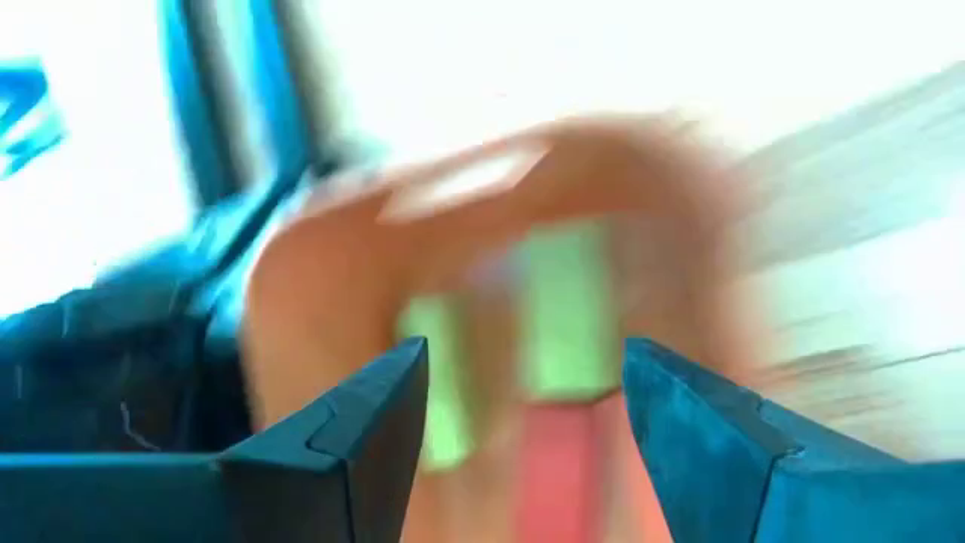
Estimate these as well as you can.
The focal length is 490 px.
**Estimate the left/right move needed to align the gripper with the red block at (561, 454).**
0.7 inches right.

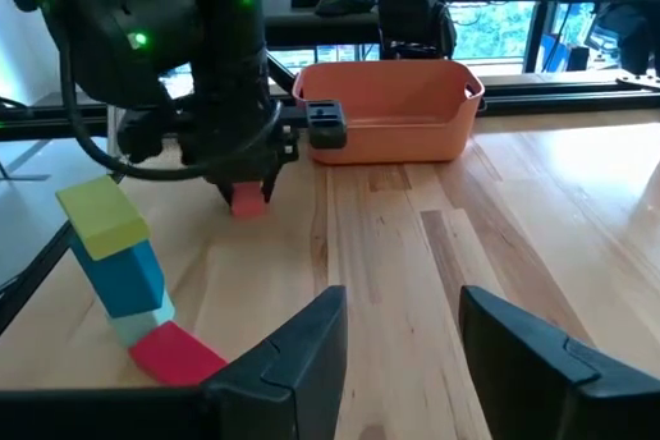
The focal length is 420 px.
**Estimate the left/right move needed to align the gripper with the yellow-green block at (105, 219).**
5.8 inches left.

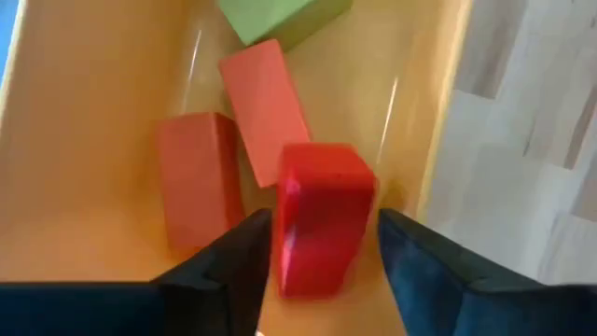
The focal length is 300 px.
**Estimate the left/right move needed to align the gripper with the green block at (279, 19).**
0.8 inches left.

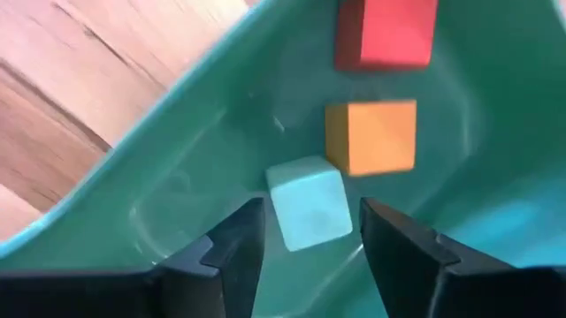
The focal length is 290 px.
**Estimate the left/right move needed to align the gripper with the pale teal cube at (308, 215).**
0.1 inches left.

